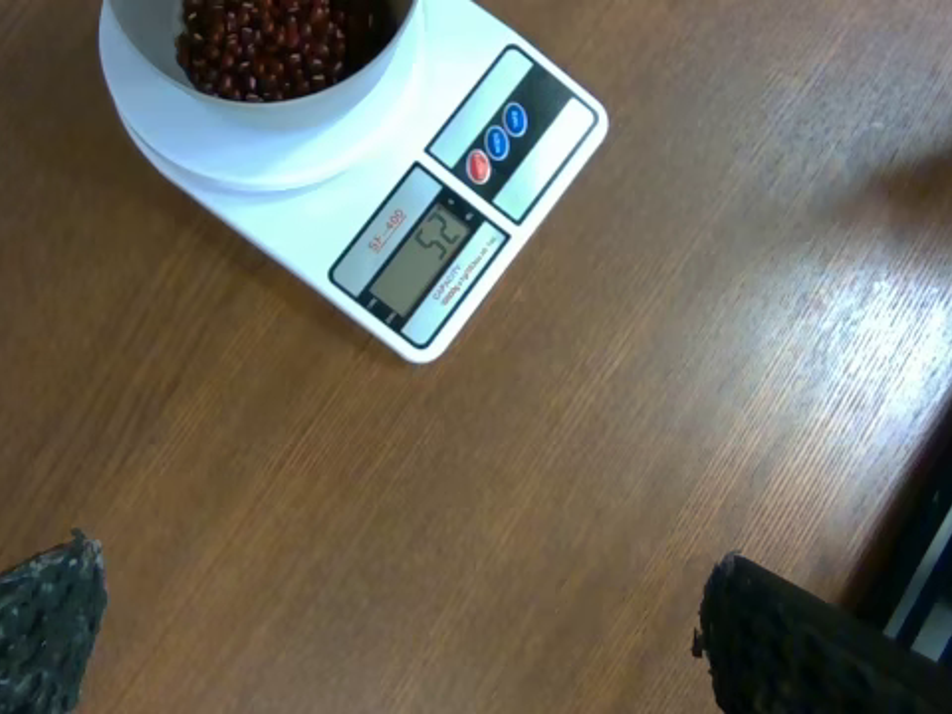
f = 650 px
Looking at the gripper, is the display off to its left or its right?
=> right
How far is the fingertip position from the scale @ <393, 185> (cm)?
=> 22.7 centimeters
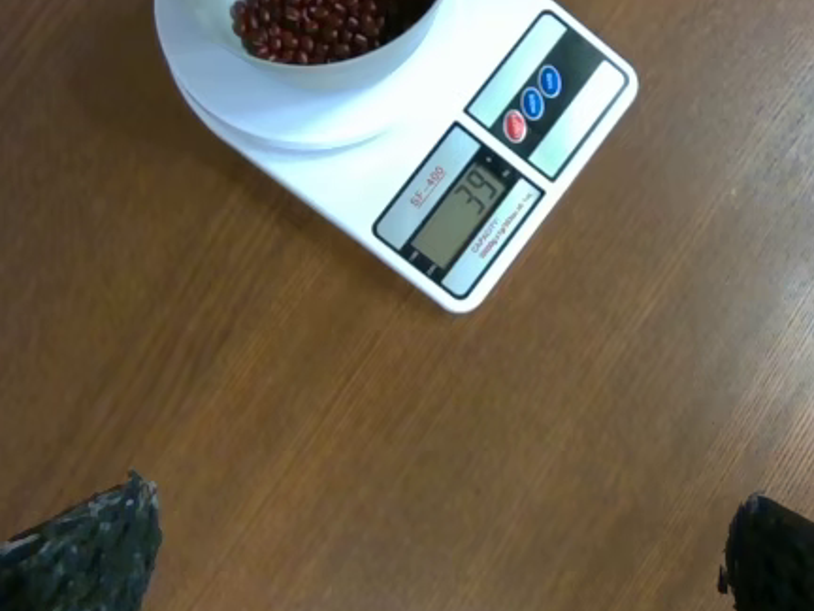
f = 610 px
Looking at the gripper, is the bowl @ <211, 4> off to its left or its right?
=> left
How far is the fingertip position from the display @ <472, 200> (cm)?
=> 21.6 centimeters
